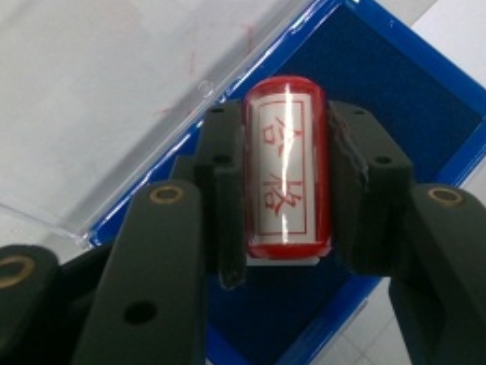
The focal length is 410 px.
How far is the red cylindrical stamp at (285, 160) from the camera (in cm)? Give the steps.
True span ≈ 4.7 cm
Edge pixels: (283, 77), (289, 261)
Span in pixels = √((289 − 283)² + (261 − 77)²) = 184 px
Distance = focal length × true span ÷ span in pixels = 410 × 4.7 ÷ 184 = 10.5 cm
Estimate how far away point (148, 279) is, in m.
0.06
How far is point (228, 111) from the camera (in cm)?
10.9
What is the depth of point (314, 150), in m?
0.10
